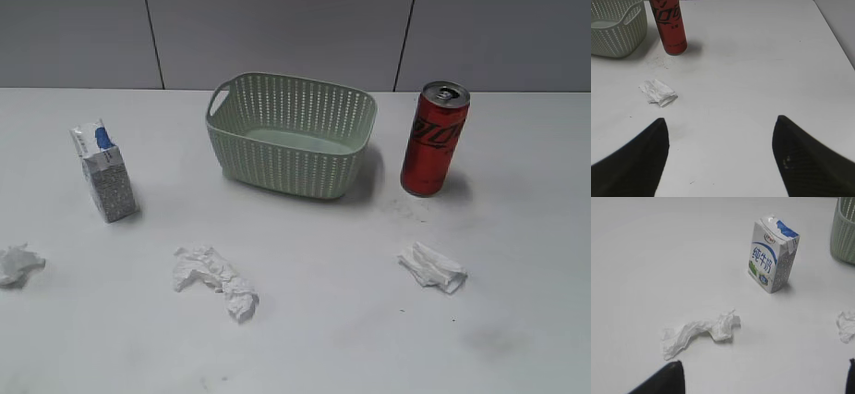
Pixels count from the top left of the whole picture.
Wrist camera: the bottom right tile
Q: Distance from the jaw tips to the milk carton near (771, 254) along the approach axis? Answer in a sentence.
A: Depth-wise, along the approach, the milk carton near (771, 254) lies in front of the fingers by 12.2 in.
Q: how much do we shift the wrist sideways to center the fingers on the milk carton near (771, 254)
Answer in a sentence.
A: The off-center distance of the milk carton near (771, 254) from the gripper centerline is 0.6 in right.
